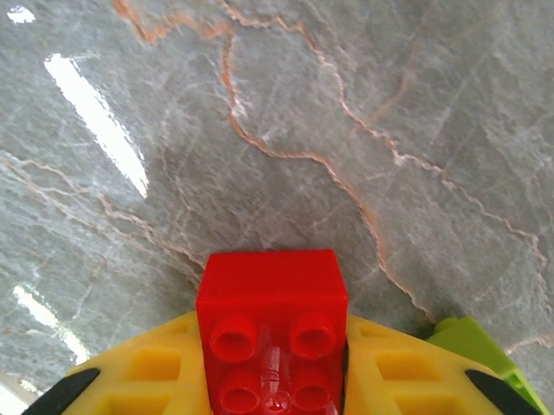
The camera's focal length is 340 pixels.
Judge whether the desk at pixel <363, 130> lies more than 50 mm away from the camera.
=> Yes.
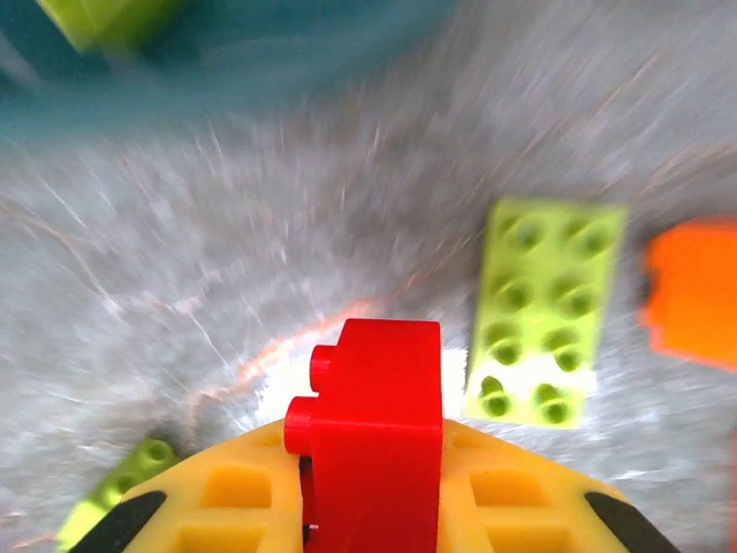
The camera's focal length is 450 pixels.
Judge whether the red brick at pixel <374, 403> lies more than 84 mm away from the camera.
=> No.
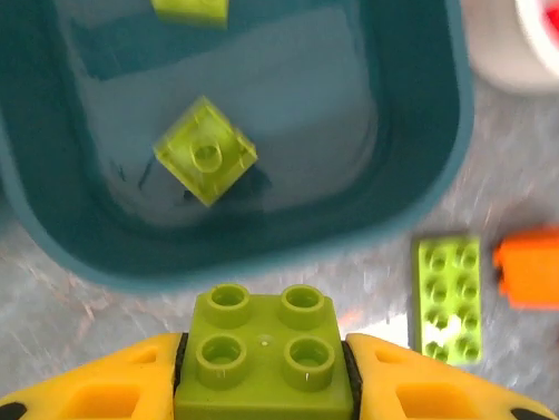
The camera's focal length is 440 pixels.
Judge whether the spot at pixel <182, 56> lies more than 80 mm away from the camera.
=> Yes.
